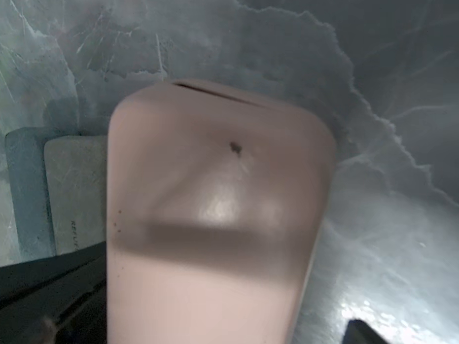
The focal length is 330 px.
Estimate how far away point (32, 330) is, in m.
0.10
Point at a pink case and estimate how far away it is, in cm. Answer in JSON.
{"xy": [222, 158], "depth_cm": 8.3}
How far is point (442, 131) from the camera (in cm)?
11.7
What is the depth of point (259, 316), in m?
0.09
